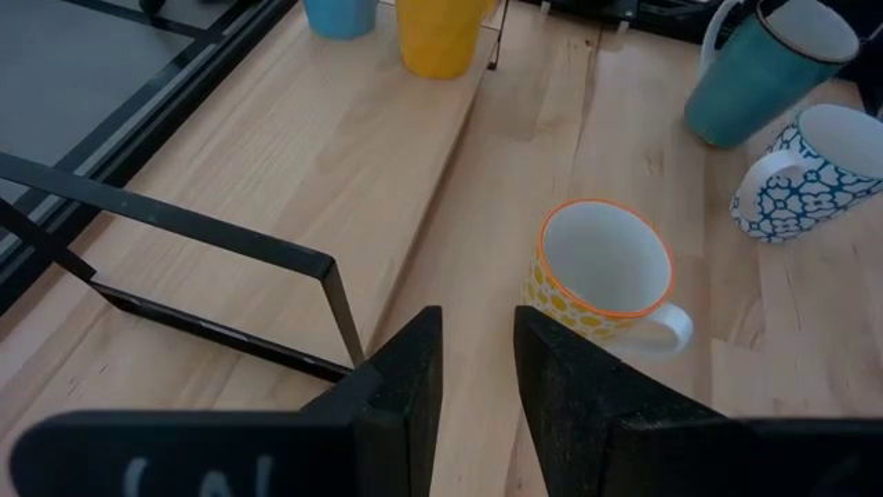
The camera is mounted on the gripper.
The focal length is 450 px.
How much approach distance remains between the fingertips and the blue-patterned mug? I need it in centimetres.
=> 25.1cm
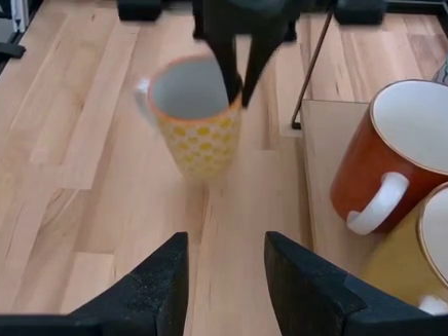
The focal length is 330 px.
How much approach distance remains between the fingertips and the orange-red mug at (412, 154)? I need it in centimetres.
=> 12.9cm
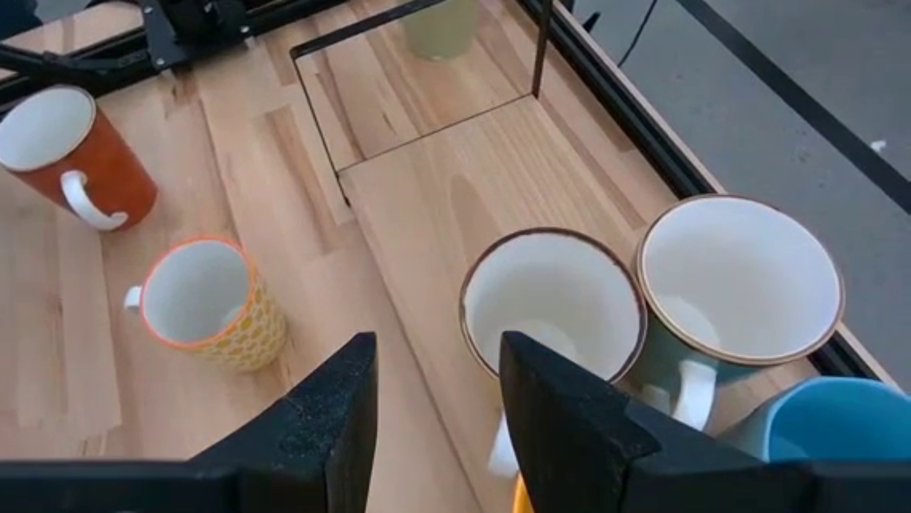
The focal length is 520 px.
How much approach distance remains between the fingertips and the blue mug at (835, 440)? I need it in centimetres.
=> 14.1cm
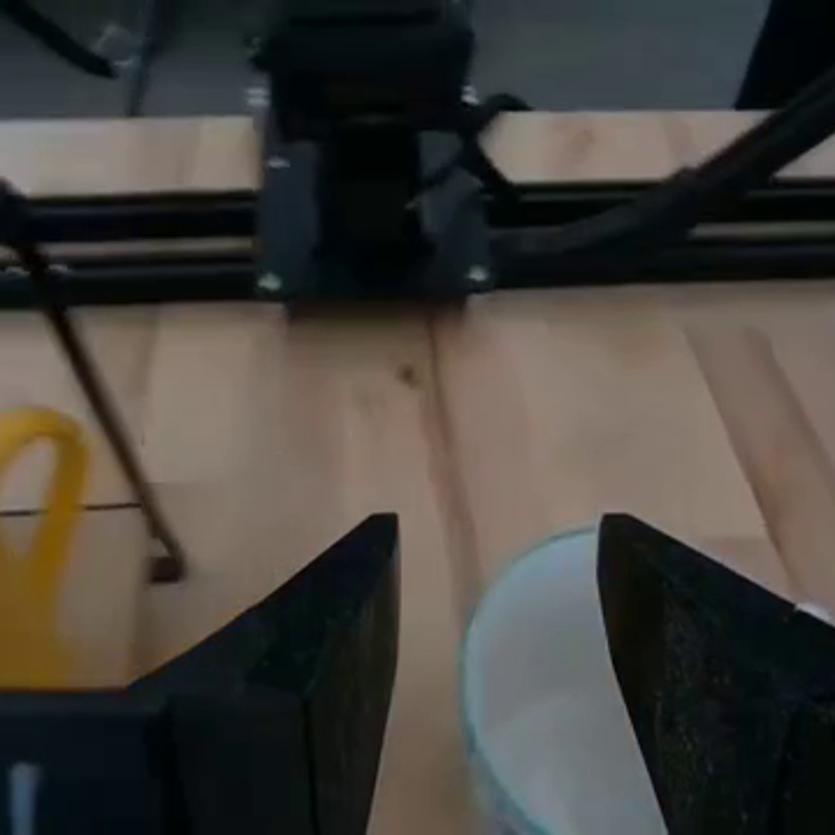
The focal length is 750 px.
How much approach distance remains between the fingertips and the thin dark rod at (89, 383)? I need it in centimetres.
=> 11.9cm
